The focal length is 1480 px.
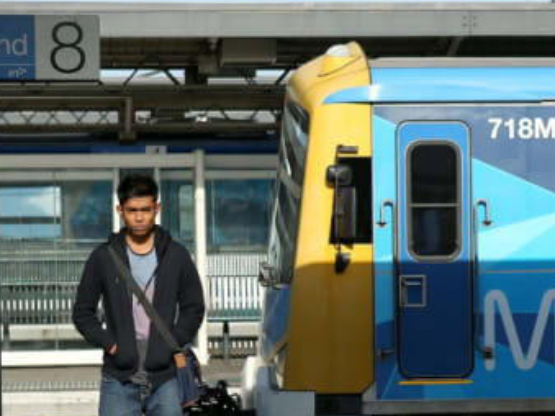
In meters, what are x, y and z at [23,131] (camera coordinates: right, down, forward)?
(-3.36, -1.01, 19.90)

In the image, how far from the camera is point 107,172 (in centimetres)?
1974

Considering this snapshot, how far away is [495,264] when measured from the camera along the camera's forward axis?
9091 millimetres

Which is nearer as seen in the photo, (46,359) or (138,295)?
(138,295)

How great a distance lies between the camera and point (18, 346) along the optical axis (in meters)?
19.3

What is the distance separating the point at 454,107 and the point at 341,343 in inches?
64.0

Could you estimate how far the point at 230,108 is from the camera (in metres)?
19.3

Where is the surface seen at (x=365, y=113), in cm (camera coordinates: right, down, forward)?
(55, -58, 913)

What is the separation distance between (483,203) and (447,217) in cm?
24

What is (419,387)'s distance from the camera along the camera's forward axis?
910 cm

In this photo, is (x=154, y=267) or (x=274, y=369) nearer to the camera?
(x=154, y=267)

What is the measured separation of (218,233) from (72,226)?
1979 mm

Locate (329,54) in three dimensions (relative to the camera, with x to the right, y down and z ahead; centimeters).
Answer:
(34, -98, 948)

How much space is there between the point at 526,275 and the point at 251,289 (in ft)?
37.3

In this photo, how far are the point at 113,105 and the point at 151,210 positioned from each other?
12.7 m

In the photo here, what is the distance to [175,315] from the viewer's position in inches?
252

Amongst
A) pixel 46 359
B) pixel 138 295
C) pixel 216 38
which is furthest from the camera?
pixel 46 359

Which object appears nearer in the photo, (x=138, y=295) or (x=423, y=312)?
(x=138, y=295)

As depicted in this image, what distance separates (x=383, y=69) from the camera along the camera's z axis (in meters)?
9.17

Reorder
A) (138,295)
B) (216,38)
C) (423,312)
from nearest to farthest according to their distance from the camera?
(138,295), (423,312), (216,38)

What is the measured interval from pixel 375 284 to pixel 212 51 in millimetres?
7975

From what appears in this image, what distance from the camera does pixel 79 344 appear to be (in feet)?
63.5

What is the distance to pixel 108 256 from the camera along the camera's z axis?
6.31 meters
